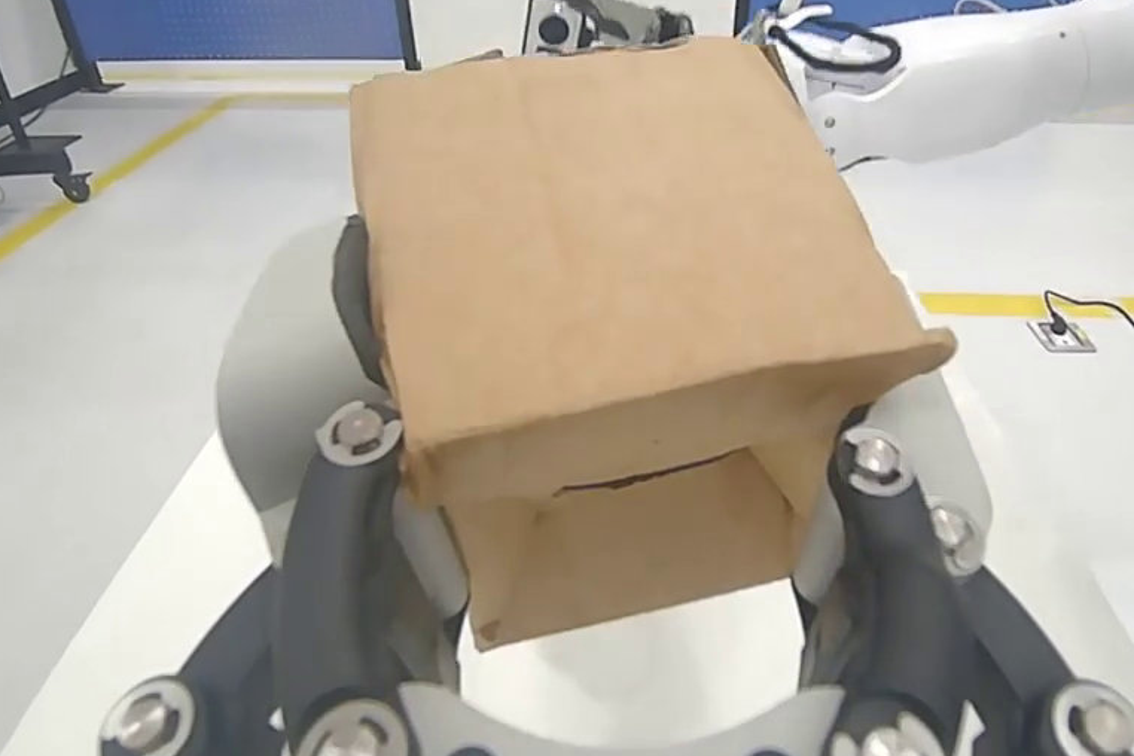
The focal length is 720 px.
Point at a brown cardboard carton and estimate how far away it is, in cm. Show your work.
Location: (633, 295)
Edge pixels: (386, 370), (890, 275)
Size in the image = √((890 − 386)² + (370 − 275)²) = 513 px
True size ≈ 6.7 cm
Distance = focal length × true size ÷ size in the image = 720 × 6.7 ÷ 513 = 9.4 cm
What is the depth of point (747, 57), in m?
0.124
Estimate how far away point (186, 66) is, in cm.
321.8
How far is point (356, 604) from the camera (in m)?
0.071
